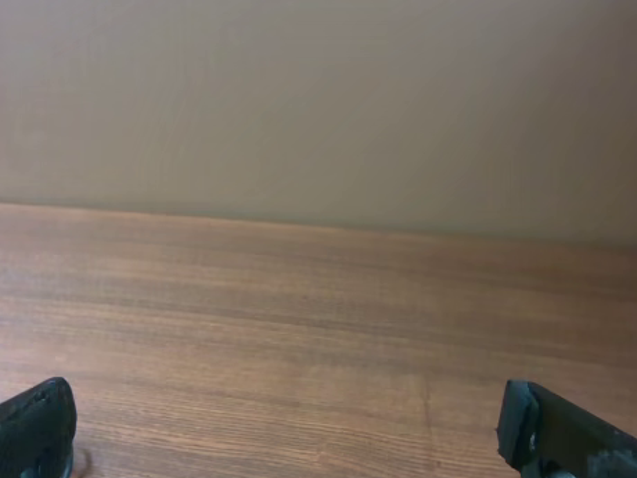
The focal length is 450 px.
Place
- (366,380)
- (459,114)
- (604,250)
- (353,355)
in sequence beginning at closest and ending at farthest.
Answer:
(366,380), (353,355), (459,114), (604,250)

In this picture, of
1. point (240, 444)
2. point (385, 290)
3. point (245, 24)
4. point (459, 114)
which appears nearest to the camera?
point (240, 444)

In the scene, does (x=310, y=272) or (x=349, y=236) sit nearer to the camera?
(x=310, y=272)

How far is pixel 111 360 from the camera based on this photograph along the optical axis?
36.5 cm

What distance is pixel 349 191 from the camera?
0.629m

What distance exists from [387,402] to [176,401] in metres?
0.159

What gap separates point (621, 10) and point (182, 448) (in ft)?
2.052

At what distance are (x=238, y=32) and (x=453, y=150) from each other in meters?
0.311

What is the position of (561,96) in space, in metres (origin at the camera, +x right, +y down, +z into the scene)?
(0.295, -0.174, 0.559)

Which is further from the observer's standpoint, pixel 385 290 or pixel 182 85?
pixel 182 85

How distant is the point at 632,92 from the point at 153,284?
60.2 cm

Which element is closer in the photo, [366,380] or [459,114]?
[366,380]

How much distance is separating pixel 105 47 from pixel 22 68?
12.5cm

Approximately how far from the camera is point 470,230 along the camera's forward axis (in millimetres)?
644

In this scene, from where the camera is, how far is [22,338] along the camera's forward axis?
1.256 feet

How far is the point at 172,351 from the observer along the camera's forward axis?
1.250 ft

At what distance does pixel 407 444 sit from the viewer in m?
0.312

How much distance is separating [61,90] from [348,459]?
1.907ft

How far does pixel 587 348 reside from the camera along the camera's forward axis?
0.423 m

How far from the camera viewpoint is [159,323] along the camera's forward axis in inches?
16.37

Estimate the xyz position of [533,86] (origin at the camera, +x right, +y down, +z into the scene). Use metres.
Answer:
(0.261, -0.185, 0.556)

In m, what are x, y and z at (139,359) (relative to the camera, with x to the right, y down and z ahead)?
(-0.151, 0.101, 0.369)

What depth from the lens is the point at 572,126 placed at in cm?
57.4
